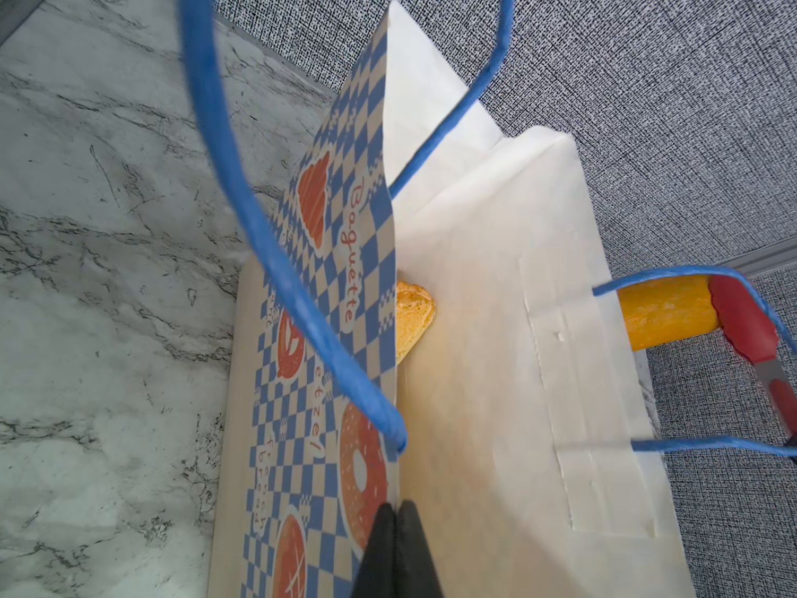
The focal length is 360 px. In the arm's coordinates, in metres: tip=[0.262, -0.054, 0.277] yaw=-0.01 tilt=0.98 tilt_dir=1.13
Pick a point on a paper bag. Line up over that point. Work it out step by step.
Paper bag: at (537, 328)
Spot straight below the gripper: (309, 508)
Gap right in the image: about 0.120 m
Gap up in the image: about 0.083 m
Image right, in the arm's axes = (cos(yaw), sin(yaw)) = (cos(-0.01), sin(-0.01)) = (1.000, -0.010)
Image up, in the arm's axes = (-sin(yaw), cos(yaw)) = (0.010, 1.000)
Move = gap right * image right + gap up * image up = 0.120 * (1.000, -0.010) + 0.083 * (0.010, 1.000) = (0.121, 0.082) m
New position = tip + move = (0.262, -0.054) + (0.121, 0.082) = (0.383, 0.028) m
Length of the move = sqrt(0.121^2 + 0.082^2) = 0.146 m
Lined up to begin with (within 0.02 m)? 0.146 >= 0.02, so no
